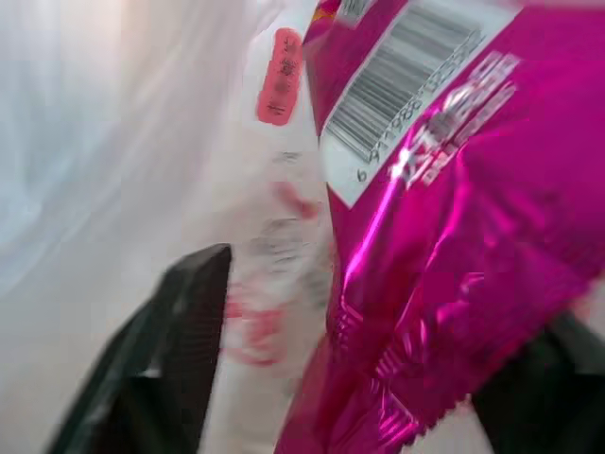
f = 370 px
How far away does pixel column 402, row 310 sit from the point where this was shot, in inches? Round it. 3 in
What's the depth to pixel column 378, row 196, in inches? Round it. 3 in
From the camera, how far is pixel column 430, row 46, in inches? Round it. 3 in
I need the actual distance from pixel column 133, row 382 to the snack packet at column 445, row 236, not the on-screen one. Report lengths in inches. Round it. 2 in
